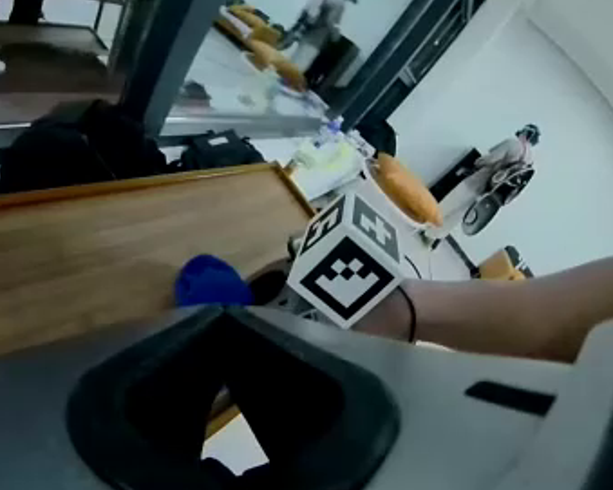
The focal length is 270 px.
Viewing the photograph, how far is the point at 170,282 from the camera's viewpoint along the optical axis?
28.9 centimetres

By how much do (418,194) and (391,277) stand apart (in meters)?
1.79

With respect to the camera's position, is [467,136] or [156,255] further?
[467,136]

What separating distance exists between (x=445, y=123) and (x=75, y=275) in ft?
10.82

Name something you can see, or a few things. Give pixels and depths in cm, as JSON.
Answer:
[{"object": "cloth", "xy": [212, 282], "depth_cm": 26.1}]

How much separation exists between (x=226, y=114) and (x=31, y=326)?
1103mm

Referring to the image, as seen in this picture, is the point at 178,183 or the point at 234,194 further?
the point at 234,194

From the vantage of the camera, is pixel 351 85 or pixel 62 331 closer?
pixel 62 331

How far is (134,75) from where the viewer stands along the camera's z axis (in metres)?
0.50

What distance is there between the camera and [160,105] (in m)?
0.54

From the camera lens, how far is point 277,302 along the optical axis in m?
0.26

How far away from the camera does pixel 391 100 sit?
2462 millimetres

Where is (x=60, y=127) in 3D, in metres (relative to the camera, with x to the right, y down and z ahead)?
(-0.450, -0.203, 0.338)

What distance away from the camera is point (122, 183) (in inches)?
10.82

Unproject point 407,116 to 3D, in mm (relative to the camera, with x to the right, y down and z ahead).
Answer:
(1103, -1250, 2682)

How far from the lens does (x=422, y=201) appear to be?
6.052ft

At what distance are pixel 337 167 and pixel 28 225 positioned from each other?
148.6cm

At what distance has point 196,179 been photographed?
1.250 feet
